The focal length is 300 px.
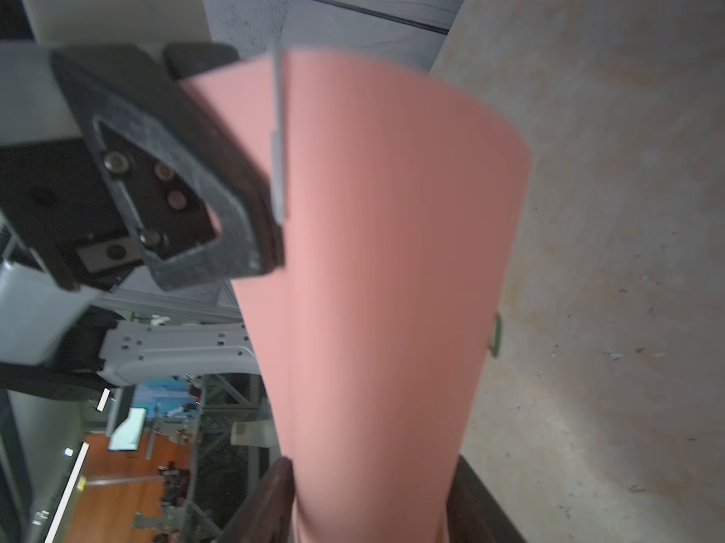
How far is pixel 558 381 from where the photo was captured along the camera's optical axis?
0.755ft

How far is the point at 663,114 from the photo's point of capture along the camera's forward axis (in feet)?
0.69

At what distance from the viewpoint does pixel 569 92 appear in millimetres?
273

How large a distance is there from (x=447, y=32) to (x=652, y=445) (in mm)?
522

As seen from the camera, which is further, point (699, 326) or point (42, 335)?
point (42, 335)

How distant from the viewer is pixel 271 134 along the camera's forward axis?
4.8 centimetres

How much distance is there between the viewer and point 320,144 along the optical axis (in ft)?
0.14

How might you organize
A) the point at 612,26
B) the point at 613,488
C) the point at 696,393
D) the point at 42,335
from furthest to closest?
the point at 42,335 > the point at 612,26 > the point at 613,488 > the point at 696,393

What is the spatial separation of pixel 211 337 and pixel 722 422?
417 mm

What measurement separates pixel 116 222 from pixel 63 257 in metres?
0.02

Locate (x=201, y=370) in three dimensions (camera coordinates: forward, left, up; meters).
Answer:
(0.348, 0.183, -0.106)

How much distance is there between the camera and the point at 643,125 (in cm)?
21.8

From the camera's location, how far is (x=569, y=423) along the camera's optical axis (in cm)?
21.7

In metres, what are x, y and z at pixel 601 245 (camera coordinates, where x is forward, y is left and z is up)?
(0.225, -0.179, 0.018)

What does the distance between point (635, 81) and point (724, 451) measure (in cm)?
23.4

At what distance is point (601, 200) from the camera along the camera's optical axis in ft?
0.76

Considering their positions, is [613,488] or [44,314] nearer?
[613,488]

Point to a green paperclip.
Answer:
(497, 335)
